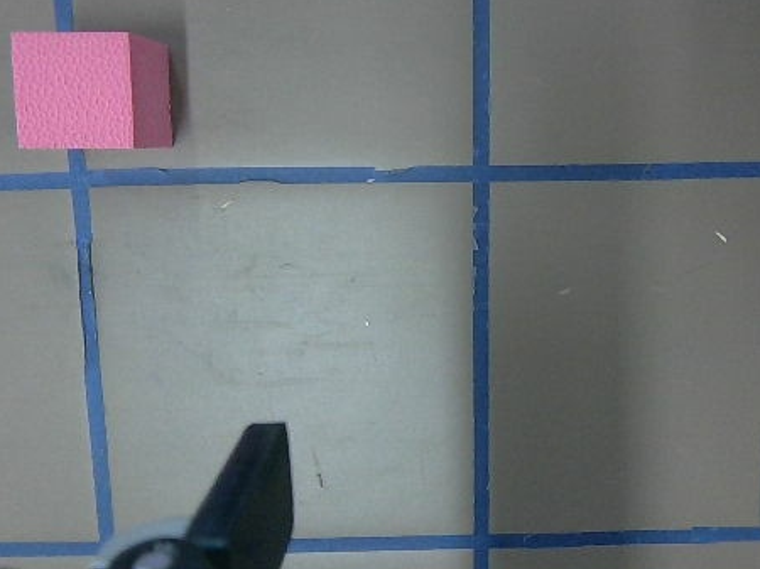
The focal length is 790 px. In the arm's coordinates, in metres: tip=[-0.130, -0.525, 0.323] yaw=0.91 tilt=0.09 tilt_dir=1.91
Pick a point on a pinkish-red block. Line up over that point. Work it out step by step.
Pinkish-red block: at (90, 90)
Going straight down, the gripper lands at: (476, 236)
Gap right in the image ≈ -0.198 m
Gap up in the image ≈ 0.087 m
Image right, in the arm's axes = (cos(yaw), sin(yaw)) = (cos(0.91), sin(0.91)) = (0.614, 0.790)
Image up, in the arm's axes = (-sin(yaw), cos(yaw)) = (-0.790, 0.614)
Move = gap right × image right + gap up × image up = -0.198 × (0.614, 0.790) + 0.087 × (-0.790, 0.614) = (-0.190, -0.103) m
New position = tip + move = (-0.130, -0.525) + (-0.190, -0.103) = (-0.320, -0.628) m
Distance to move = √((-0.190)² + (-0.103)²) = 0.216 m
Lined up to begin with (within 0.02 m)? 0.216 ≥ 0.02, so no
